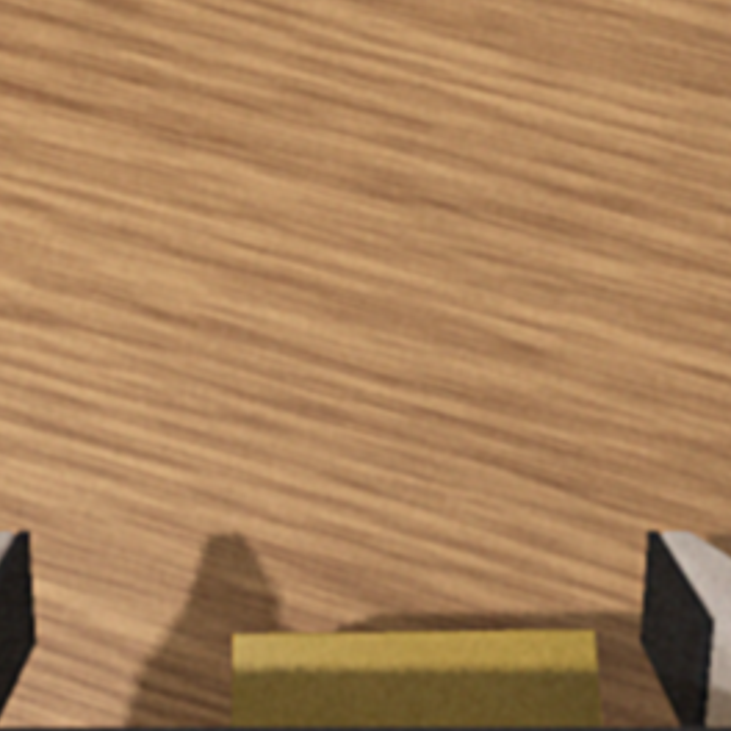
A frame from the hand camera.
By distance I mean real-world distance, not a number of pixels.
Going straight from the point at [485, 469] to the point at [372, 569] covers 2.8 centimetres.
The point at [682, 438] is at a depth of 22.7 centimetres.
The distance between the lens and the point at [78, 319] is 23.4 centimetres.
